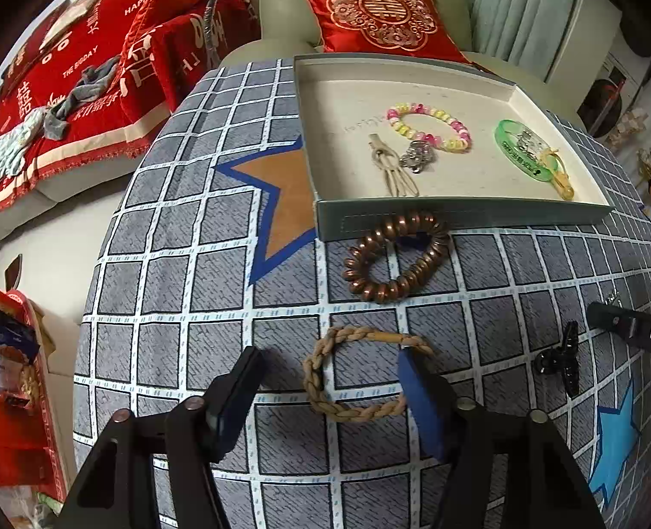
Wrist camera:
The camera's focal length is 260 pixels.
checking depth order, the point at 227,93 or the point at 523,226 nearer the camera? The point at 523,226
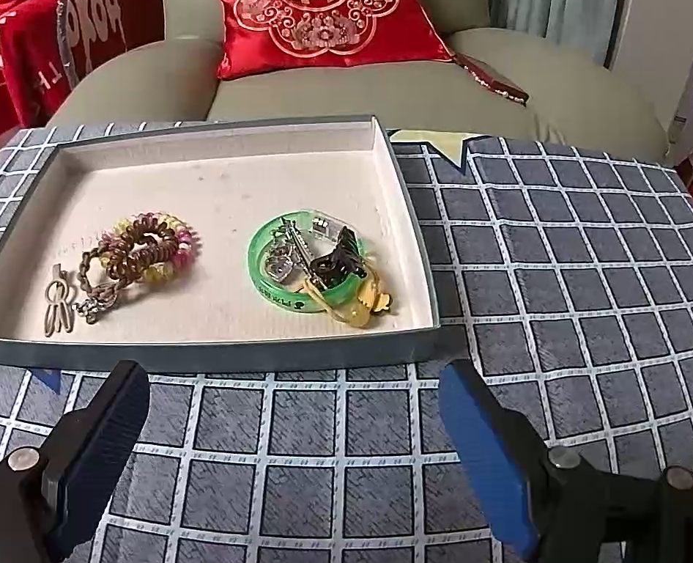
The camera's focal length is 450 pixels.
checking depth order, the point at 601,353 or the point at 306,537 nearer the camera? The point at 306,537
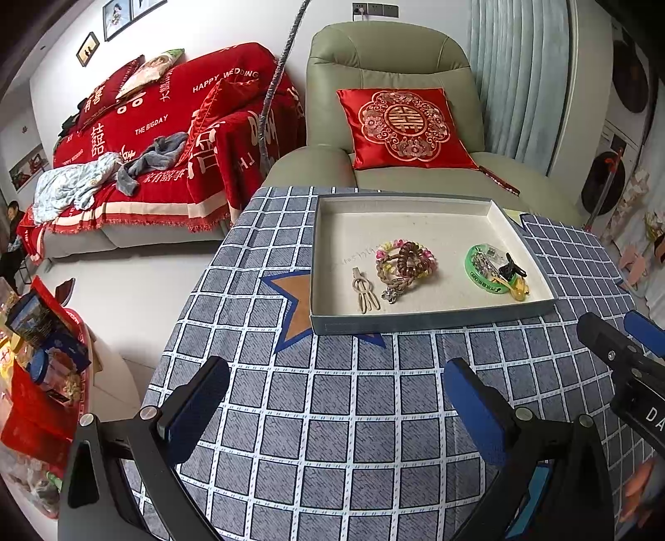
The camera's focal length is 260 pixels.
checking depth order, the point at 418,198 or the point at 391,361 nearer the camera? The point at 391,361
